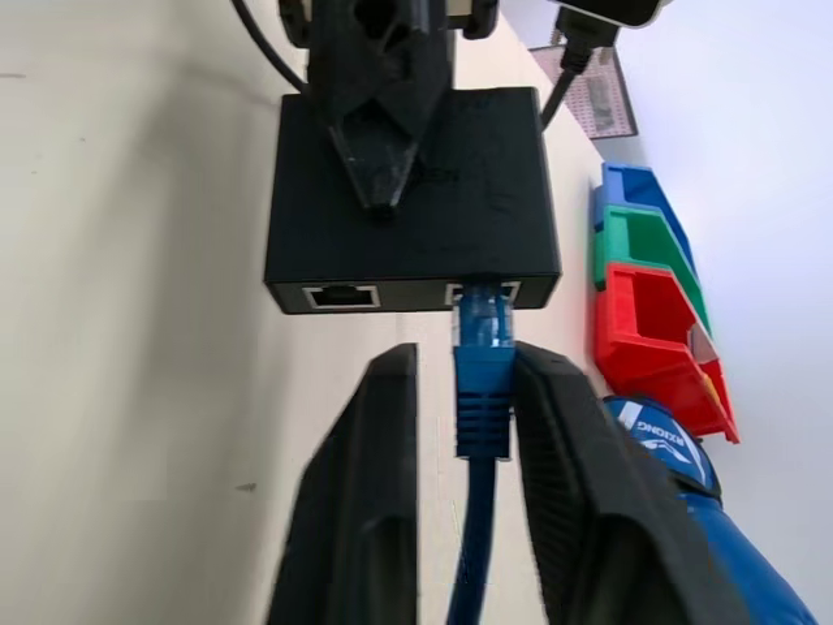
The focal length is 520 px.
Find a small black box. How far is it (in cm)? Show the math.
Position in the image: (473, 220)
Edge pixels: (272, 204), (550, 197)
Apparent size = √((550 - 272)² + (204 - 197)²) = 278 px
Real size ≈ 5.9 cm
Distance = focal length · real size / apparent size = 520 · 5.9 / 278 = 11.0 cm
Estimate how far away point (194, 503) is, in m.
0.165
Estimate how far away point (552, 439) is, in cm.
6.8
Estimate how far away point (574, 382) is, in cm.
7.9
